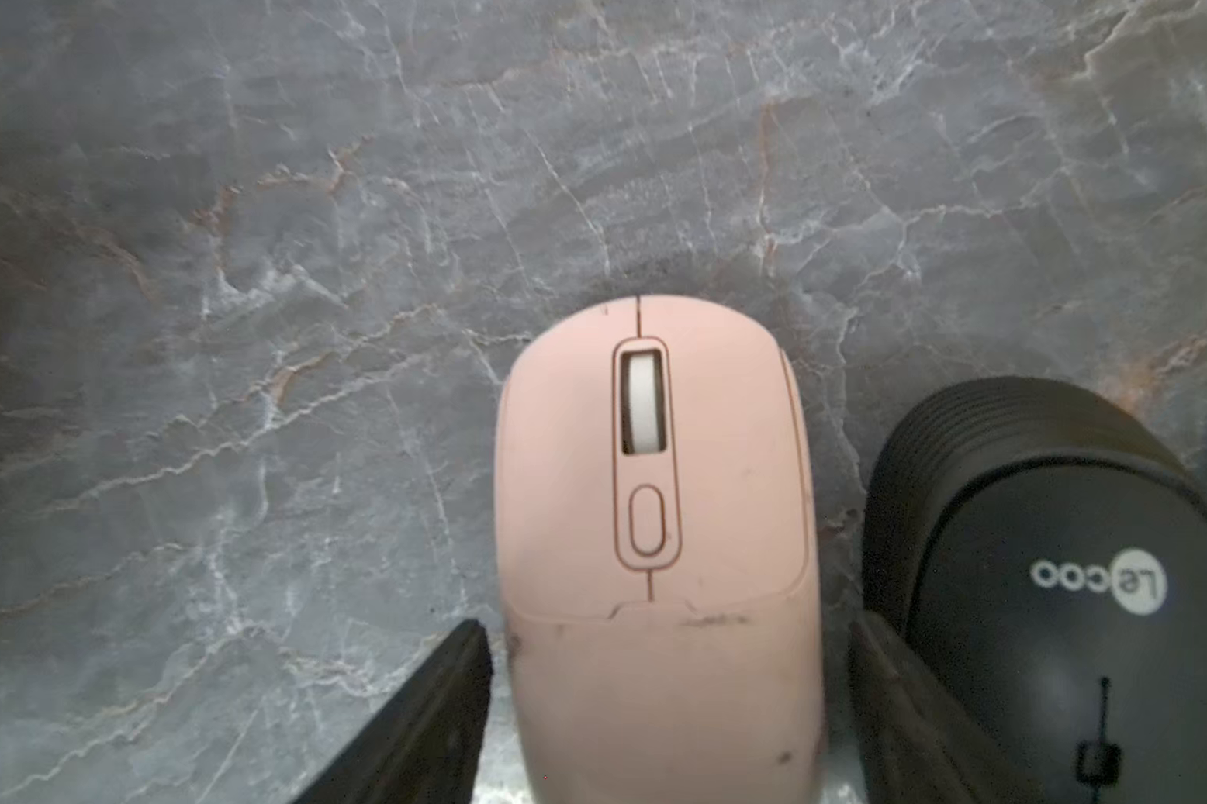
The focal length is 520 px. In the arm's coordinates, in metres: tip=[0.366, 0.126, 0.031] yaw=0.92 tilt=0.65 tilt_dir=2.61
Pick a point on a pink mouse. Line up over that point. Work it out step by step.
Pink mouse: at (650, 488)
Where the gripper would land: (660, 656)
Gap right in the image ≈ -0.001 m
Gap up in the image ≈ 0.028 m
Image right, in the arm's axes = (cos(yaw), sin(yaw)) = (cos(0.92), sin(0.92)) = (0.606, 0.796)
Image up, in the arm's axes = (-sin(yaw), cos(yaw)) = (-0.796, 0.606)
Move = gap right · image right + gap up · image up = -0.001 · (0.606, 0.796) + 0.028 · (-0.796, 0.606) = (-0.023, 0.016) m
New position = tip + move = (0.366, 0.126) + (-0.023, 0.016) = (0.343, 0.142) m
Distance to move = √((-0.023)² + 0.016²) = 0.028 m
Lined up already (within 0.02 m)? 0.028 ≥ 0.02, so no
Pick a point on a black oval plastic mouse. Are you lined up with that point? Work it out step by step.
Black oval plastic mouse: at (1053, 575)
Where the gripper would land: (660, 656)
Gap right in the image ≈ 0.063 m
Gap up in the image ≈ 0.016 m
Image right, in the arm's axes = (cos(yaw), sin(yaw)) = (cos(0.92), sin(0.92)) = (0.606, 0.796)
Image up, in the arm's axes = (-sin(yaw), cos(yaw)) = (-0.796, 0.606)
Move = gap right · image right + gap up · image up = 0.063 · (0.606, 0.796) + 0.016 · (-0.796, 0.606) = (0.025, 0.060) m
New position = tip + move = (0.366, 0.126) + (0.025, 0.060) = (0.391, 0.186) m
Distance to move = √(0.025² + 0.060²) = 0.065 m
Lined up (within 0.02 m)? 0.065 ≥ 0.02, so no
